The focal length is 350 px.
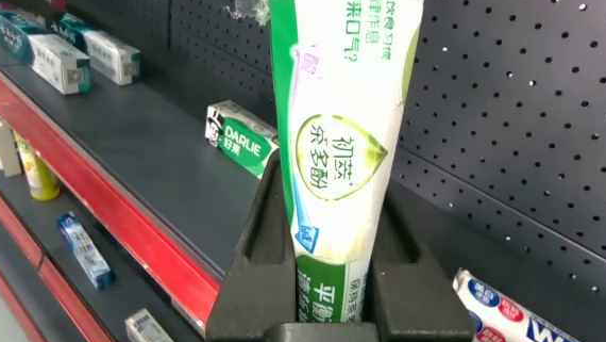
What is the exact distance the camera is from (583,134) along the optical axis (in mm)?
349

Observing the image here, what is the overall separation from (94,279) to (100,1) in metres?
0.60

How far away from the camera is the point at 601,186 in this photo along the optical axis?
356 mm

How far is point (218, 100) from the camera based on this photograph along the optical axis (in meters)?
0.56

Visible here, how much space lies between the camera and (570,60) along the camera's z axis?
0.33m

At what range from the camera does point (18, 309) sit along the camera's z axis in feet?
3.42

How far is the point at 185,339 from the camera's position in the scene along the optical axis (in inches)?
25.55

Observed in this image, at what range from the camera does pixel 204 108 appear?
533 millimetres

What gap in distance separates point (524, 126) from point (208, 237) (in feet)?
1.17

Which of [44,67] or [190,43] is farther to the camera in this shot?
[190,43]

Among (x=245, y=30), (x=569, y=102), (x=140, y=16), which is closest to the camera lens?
(x=569, y=102)

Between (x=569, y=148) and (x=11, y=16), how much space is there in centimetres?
75.4

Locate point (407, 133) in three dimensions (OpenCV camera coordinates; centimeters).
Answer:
(13.7, -4.9, 45.7)

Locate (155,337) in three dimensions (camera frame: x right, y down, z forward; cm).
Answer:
(-26.0, 29.3, 60.3)

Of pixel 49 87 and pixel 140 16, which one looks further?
pixel 140 16

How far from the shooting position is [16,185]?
0.84 meters

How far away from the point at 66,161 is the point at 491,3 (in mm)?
489

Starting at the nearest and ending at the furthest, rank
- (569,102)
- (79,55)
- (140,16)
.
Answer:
1. (569,102)
2. (79,55)
3. (140,16)

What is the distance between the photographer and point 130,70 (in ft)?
1.71

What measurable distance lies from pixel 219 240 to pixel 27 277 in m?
1.06

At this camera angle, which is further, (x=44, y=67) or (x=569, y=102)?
(x=44, y=67)

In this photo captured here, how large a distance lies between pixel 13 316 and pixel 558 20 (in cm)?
149.3

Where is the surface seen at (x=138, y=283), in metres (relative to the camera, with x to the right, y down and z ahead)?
(-0.344, 0.236, 0.716)
